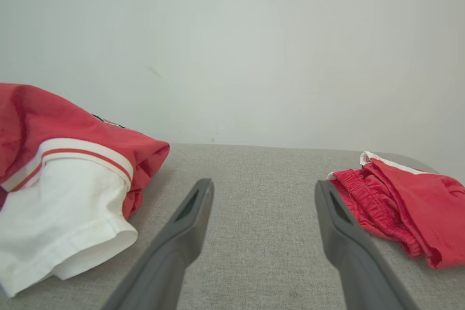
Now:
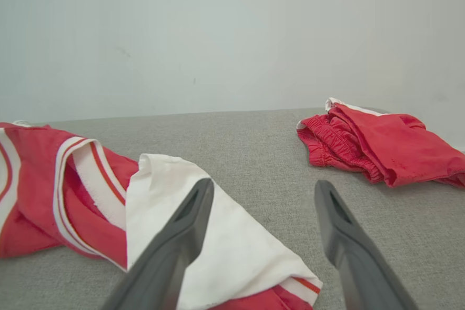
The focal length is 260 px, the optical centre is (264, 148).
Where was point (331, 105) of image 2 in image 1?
[366, 159]
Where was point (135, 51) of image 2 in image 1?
[167, 74]
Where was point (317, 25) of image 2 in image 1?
[350, 63]
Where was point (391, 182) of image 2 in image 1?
[434, 263]
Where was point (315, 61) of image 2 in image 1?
[344, 98]
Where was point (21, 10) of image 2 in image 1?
[64, 26]
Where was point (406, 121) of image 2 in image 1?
[447, 185]
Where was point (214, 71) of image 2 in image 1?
[242, 100]
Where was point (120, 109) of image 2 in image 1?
[145, 128]
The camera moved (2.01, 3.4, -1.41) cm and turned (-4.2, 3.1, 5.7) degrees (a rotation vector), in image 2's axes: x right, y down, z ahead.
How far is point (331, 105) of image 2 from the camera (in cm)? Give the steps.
Match in image 1: (366, 159)
Lens distortion: small
Corrected for the turn = (366, 159) rotated by (4.2, -3.1, -5.7) degrees = (350, 131)
Disparity in y = 131 - 105 = 26 px
Pixels from centre = 131 - 148 = -17 px
Depth = (focal length * move down - pixels from centre * move ahead) / disparity = (260 * 3.4 - (-17) * (-1.41)) / 26 = (884 - 23.97) / 26 = 860.03 / 26 = 33.1 cm
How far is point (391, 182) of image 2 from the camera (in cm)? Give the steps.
Match in image 1: (434, 263)
Lens distortion: small
Corrected for the turn = (434, 263) rotated by (4.2, -3.1, -5.7) degrees = (419, 222)
Disparity in y = 222 - 182 = 40 px
Pixels from centre = 222 - 148 = 74 px
Depth = (focal length * move down - pixels from centre * move ahead) / disparity = (260 * 3.4 - 74 * (-1.41)) / 40 = (884 - (-104.34)) / 40 = 988.34 / 40 = 24.7 cm
